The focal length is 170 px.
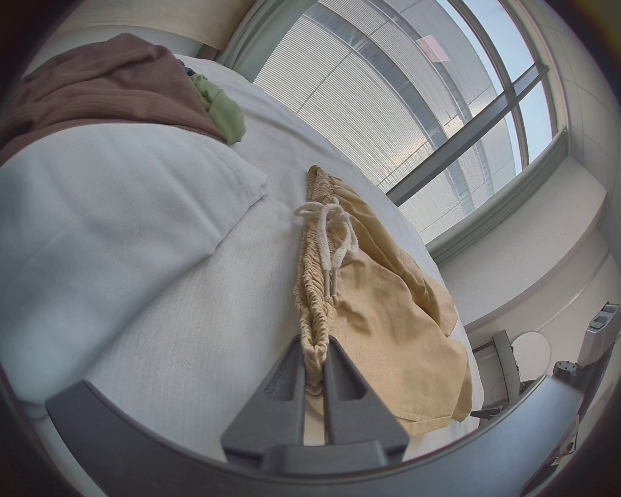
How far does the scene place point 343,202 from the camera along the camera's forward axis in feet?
0.705

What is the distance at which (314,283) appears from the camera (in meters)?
0.105

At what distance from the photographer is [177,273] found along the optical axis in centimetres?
7.1

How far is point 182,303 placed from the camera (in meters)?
0.071

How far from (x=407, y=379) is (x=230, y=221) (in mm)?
224

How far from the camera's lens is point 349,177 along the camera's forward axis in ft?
1.651

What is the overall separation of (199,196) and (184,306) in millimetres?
63

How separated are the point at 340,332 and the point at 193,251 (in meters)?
0.118

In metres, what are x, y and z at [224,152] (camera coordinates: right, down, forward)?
(-0.068, -0.077, 0.111)

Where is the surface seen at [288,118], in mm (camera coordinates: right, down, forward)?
(-79, -476, 507)

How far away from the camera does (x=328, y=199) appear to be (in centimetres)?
18.6

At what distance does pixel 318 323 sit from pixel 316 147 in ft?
1.645

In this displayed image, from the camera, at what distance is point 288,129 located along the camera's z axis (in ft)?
1.197

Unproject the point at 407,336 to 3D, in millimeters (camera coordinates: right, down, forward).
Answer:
(117, 104, 168)

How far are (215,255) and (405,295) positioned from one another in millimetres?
201

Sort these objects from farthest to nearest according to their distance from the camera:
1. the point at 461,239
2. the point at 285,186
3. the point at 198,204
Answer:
the point at 461,239, the point at 285,186, the point at 198,204

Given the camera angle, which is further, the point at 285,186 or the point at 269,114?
the point at 269,114

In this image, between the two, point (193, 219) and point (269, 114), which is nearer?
point (193, 219)

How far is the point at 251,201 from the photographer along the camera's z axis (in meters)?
0.132

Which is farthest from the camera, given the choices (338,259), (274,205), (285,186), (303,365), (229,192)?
(285,186)

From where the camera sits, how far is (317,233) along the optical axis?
0.137 metres

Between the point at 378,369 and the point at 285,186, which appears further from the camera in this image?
the point at 285,186

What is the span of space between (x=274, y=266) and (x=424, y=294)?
22.6 centimetres
